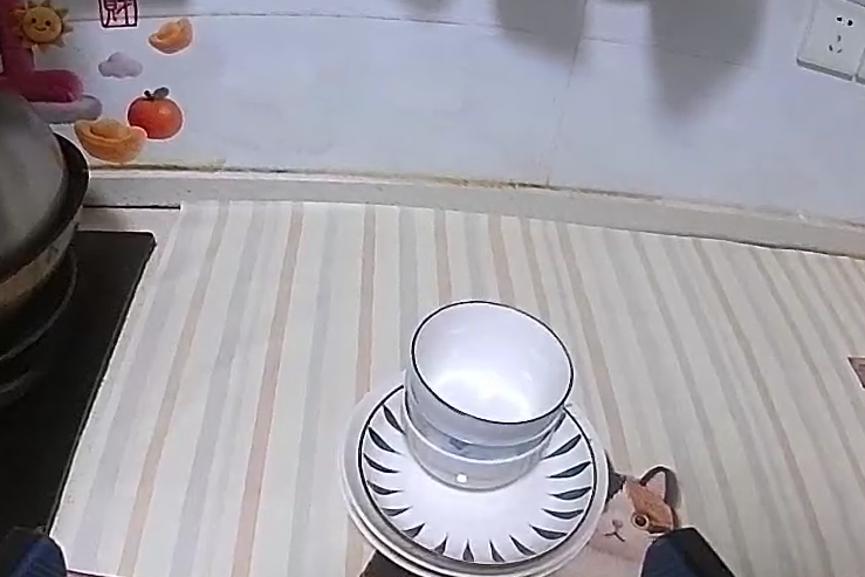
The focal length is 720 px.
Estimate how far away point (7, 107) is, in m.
0.55
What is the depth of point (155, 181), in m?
0.80
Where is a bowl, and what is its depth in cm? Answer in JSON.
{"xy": [485, 372], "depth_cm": 52.9}
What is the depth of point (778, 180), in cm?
78.3
